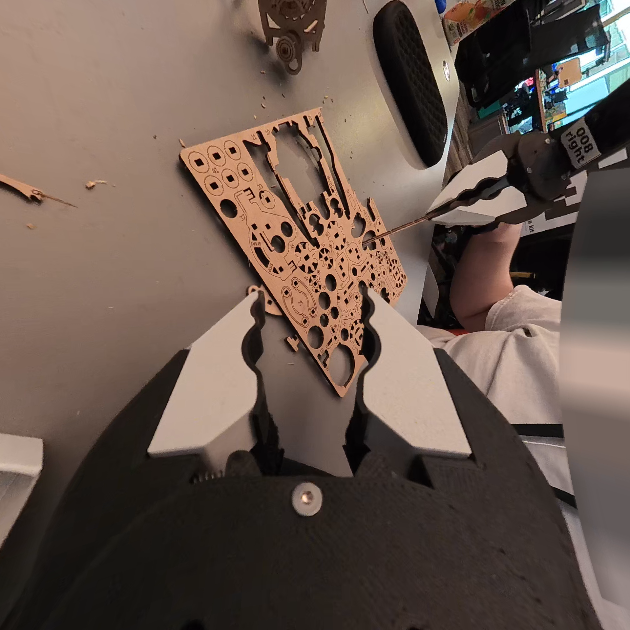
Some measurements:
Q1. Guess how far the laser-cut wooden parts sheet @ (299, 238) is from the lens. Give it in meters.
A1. 0.181 m

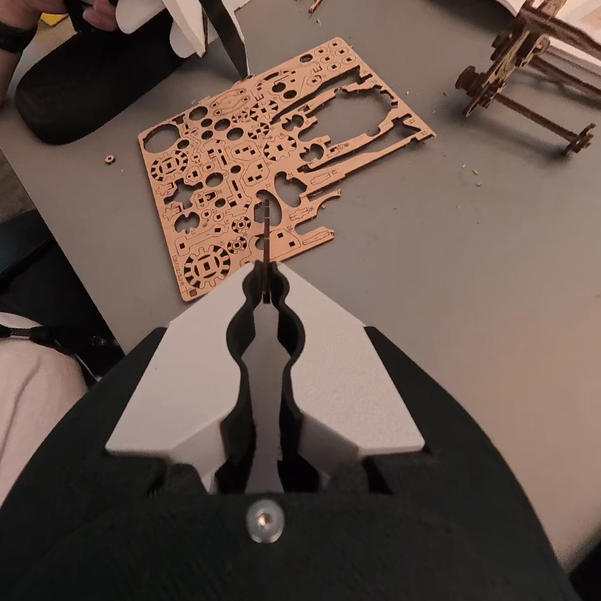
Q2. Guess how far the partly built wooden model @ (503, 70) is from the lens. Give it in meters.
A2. 0.200 m

